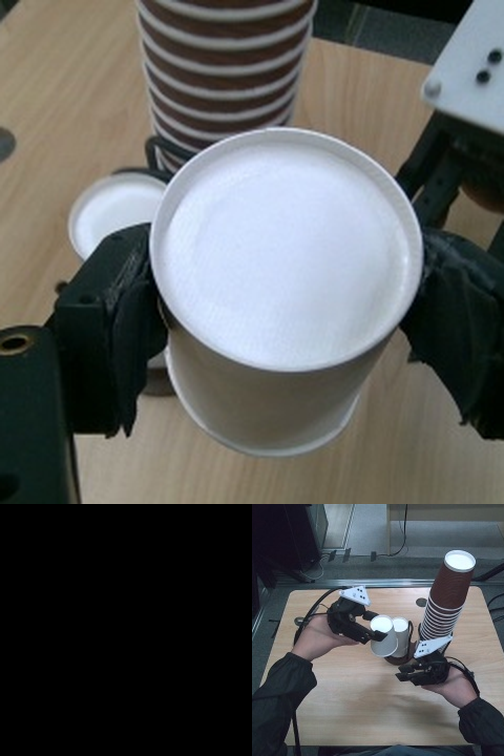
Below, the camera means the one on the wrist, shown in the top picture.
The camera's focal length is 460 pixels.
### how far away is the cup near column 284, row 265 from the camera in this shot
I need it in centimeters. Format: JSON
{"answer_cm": 9.3}

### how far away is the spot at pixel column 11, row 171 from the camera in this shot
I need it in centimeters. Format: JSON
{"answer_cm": 39.9}

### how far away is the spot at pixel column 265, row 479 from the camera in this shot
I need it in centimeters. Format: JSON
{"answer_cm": 29.4}

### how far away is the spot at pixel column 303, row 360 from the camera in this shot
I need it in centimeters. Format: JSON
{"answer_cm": 8.3}

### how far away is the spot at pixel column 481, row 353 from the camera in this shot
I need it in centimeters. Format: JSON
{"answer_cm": 7.8}

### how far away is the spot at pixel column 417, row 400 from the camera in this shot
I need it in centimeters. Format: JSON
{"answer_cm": 32.4}

